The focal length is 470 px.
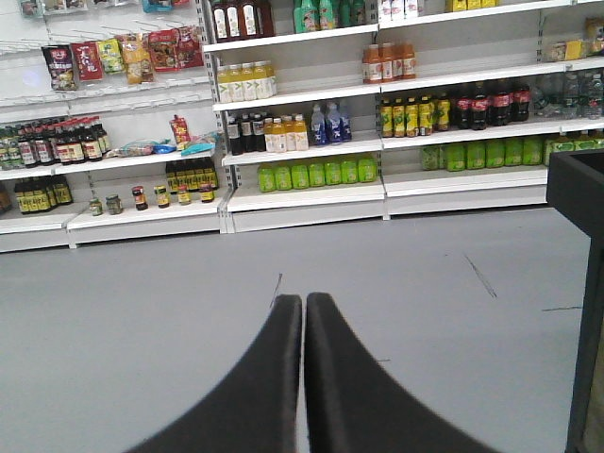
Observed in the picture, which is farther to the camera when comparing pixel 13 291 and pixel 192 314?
pixel 13 291

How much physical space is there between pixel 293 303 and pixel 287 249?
2295 mm

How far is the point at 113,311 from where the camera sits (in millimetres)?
2016

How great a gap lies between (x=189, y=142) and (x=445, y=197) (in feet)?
5.001

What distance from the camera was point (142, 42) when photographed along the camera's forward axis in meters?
2.700

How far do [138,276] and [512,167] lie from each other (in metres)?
2.132

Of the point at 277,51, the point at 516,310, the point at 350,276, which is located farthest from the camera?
the point at 277,51

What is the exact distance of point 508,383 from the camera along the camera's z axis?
1367 millimetres

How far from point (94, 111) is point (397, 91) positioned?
1828 mm

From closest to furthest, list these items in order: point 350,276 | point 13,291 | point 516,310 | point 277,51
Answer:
point 516,310 → point 350,276 → point 13,291 → point 277,51

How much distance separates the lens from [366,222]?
2.616 m

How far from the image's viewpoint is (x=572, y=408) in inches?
41.32

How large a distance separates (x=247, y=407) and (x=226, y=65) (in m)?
2.833

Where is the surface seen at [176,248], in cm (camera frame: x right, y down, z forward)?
(-68.4, 20.4, 257.9)

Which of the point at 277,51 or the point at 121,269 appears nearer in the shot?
the point at 121,269

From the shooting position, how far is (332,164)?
272.5cm

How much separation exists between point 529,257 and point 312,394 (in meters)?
2.182

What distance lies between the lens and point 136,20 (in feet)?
8.819

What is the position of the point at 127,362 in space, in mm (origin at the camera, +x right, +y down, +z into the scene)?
(-611, 537, 1671)

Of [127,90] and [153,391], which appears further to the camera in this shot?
[127,90]

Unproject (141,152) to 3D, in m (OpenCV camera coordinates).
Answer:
(-0.912, -0.340, 2.691)

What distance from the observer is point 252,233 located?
8.697ft

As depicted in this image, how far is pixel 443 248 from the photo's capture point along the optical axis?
2.210 m
